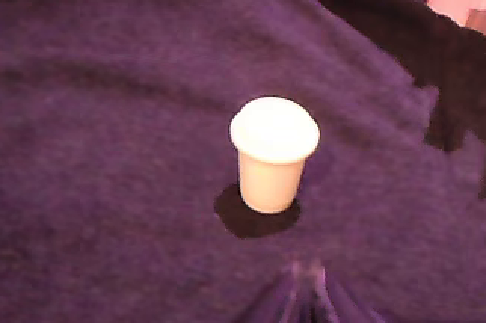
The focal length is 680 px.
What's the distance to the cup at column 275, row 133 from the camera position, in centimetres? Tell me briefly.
The cup at column 275, row 133 lies at roughly 27.9 cm from the camera.
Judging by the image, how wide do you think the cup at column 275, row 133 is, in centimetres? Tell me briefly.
The cup at column 275, row 133 measures 3.2 cm across.
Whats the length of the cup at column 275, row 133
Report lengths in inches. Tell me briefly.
Physically, the cup at column 275, row 133 is about 1.9 in in length.
